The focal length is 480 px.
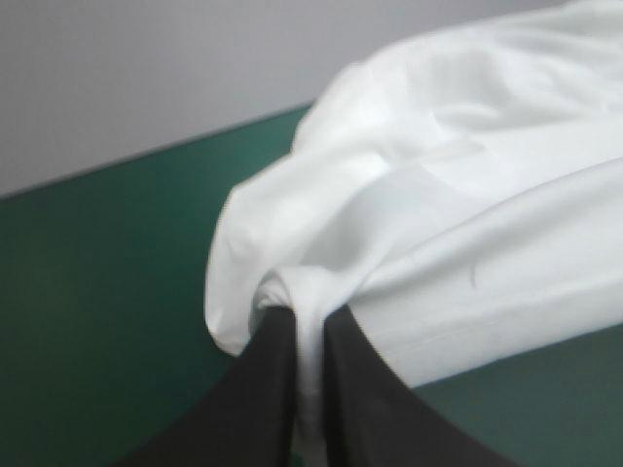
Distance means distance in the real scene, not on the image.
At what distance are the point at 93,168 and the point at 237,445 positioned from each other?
14.62 inches

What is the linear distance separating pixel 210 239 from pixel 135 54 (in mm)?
164

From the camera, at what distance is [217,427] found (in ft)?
0.221

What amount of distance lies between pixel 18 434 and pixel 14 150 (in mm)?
207

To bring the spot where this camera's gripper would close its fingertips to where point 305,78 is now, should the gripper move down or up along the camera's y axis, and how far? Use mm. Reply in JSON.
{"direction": "up", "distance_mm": 147}

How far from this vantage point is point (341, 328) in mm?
100

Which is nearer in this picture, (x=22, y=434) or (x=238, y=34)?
(x=22, y=434)

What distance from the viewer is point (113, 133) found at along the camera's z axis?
0.400 metres

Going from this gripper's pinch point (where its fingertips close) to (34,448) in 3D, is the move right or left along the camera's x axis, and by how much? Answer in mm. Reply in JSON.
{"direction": "left", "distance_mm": 173}

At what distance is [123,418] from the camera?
31.0 centimetres

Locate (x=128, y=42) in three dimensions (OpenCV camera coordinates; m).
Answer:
(-0.142, -0.133, 0.385)

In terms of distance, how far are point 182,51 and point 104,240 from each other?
169 millimetres

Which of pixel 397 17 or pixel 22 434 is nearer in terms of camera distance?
pixel 22 434

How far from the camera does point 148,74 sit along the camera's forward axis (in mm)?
398

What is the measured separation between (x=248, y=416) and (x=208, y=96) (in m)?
0.375

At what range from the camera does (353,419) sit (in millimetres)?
70

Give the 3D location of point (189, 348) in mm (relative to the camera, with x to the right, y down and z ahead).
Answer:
(-80, 94, 326)

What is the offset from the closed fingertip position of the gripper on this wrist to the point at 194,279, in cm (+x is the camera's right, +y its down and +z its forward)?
(-8.3, 1.9, 22.6)

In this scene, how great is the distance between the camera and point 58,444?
1.004 ft

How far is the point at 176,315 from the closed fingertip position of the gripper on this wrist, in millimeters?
240

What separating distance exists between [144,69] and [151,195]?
0.106m

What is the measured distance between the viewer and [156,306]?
13.39 inches

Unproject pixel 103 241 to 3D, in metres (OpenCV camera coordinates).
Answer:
(-0.152, 0.024, 0.361)

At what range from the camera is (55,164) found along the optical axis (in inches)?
15.55
